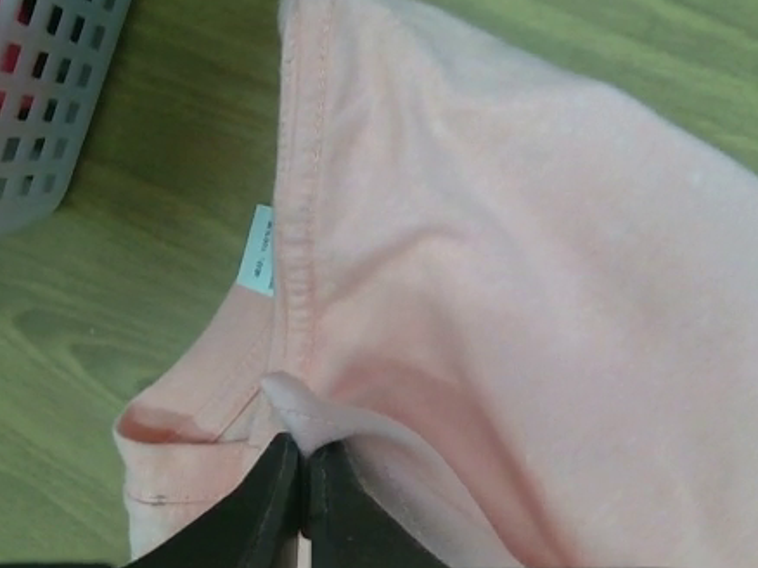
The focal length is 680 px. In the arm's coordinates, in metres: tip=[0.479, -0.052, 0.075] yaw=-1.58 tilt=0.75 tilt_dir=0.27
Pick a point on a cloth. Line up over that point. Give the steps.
Cloth: pixel (584, 348)
Where the gripper would land: (357, 404)
Error right in the picture ≈ 0.061 m
Error up in the picture ≈ 0.018 m
Picture right, in the arm's axes = (cos(yaw), sin(yaw)) = (cos(-1.58), sin(-1.58)) = (-0.009, -1.000)
Picture up, in the arm's axes = (-sin(yaw), cos(yaw)) = (1.000, -0.009)
Move = error right · picture right + error up · picture up = 0.061 · (-0.009, -1.000) + 0.018 · (1.000, -0.009) = (0.017, -0.061) m
New position = tip + move = (0.479, -0.052) + (0.017, -0.061) = (0.496, -0.113) m
Distance to move = √(0.017² + (-0.061)²) = 0.063 m
Lined up before the move (within 0.02 m)? 0.063 ≥ 0.02, so no
